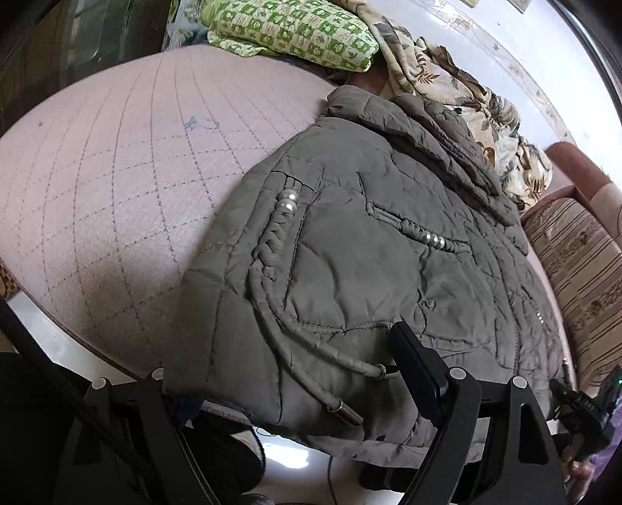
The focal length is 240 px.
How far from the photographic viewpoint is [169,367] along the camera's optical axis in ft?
0.218

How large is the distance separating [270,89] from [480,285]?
1.381 ft

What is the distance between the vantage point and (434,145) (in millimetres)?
291

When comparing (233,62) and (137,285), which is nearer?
(137,285)

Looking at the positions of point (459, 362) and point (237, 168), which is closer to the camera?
point (459, 362)

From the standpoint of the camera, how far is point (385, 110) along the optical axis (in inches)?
11.33

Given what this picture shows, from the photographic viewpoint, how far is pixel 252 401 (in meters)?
0.071

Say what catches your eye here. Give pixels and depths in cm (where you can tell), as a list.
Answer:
- pink quilted bed (116, 194): 11.7 cm
- striped cushion (575, 264)
- green checked pillow (292, 30)
- leaf-print blanket (466, 101): 50.3 cm
- grey-green padded jacket (369, 253): 13.5 cm

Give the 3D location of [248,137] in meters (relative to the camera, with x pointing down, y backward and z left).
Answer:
(-0.118, -0.205, 0.060)

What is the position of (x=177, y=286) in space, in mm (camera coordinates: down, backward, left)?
(14, -112, 70)

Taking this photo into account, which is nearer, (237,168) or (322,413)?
(322,413)

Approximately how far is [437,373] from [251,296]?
77 millimetres

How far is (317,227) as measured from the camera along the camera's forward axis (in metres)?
0.130

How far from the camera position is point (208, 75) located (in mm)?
301

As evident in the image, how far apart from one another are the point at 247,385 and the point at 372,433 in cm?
6.0

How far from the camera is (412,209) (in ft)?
0.624

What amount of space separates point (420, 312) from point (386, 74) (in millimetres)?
691

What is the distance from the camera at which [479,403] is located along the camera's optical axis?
5.0cm
